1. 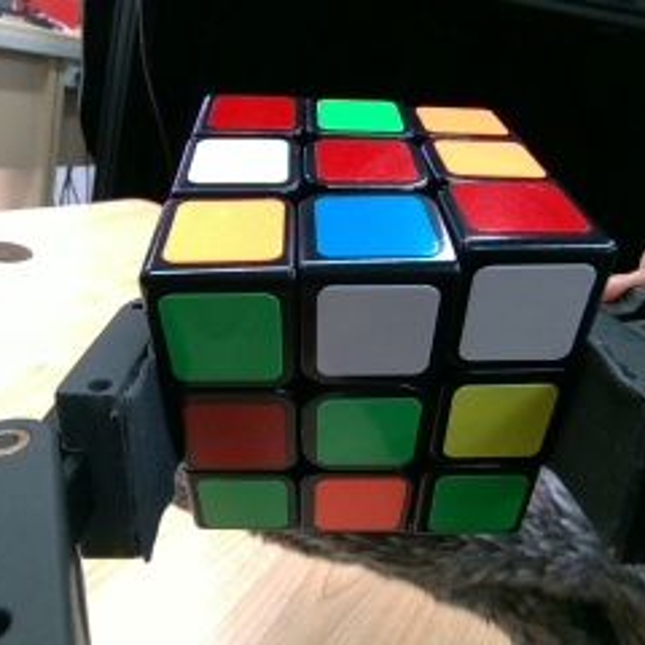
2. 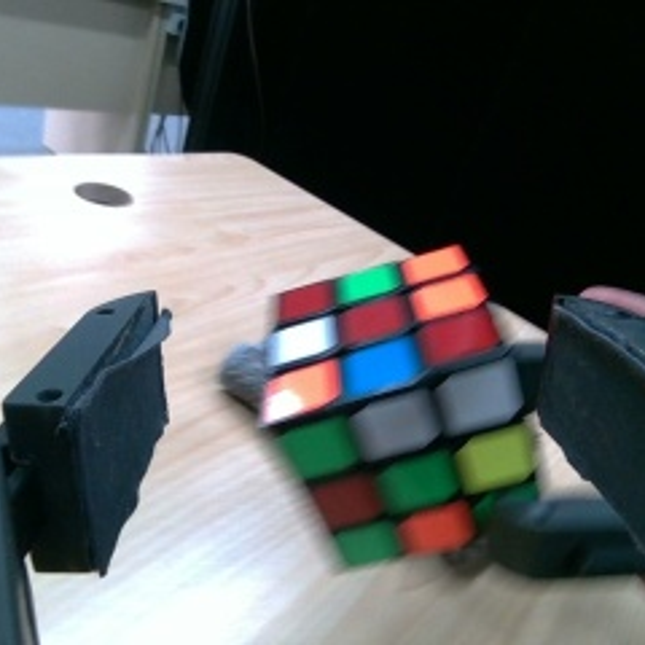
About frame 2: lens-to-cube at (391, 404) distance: 13.8 cm
